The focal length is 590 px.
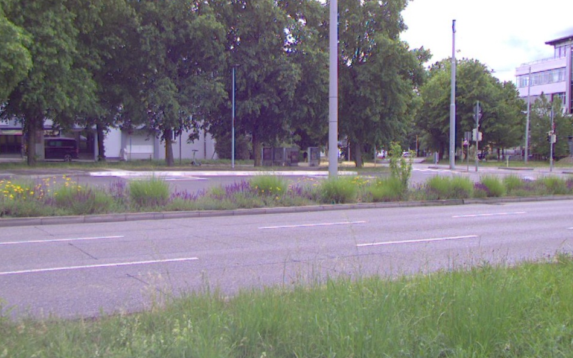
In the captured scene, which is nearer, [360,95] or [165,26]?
[165,26]

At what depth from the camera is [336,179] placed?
18812 mm

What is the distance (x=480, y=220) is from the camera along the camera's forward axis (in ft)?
45.7

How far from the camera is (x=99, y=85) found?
33.1 metres

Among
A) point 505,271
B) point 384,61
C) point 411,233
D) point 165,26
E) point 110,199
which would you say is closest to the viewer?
point 505,271

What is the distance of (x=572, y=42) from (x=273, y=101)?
5341 cm

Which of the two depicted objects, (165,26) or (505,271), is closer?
(505,271)

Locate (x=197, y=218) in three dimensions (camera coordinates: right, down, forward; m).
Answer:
(-2.08, 0.88, 13.58)

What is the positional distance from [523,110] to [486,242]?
6021 centimetres

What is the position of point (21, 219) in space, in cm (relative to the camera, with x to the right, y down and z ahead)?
(-599, 88, 1301)

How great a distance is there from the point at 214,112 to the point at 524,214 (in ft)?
90.9

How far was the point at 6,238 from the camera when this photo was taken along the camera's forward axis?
1000 centimetres

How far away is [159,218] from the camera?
541 inches

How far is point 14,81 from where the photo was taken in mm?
27333

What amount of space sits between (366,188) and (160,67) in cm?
1933

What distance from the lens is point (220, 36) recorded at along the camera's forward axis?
34.5 meters

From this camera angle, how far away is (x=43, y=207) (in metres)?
13.6

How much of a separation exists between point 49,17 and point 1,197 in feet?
54.9

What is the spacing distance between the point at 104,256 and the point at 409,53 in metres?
32.9

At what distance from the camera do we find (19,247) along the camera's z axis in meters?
9.03

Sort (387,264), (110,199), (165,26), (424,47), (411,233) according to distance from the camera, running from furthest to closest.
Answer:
(424,47) > (165,26) > (110,199) > (411,233) > (387,264)

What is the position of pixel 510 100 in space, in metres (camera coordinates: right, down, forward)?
(26.47, -9.05, 73.12)

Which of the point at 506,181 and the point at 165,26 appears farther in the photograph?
the point at 165,26
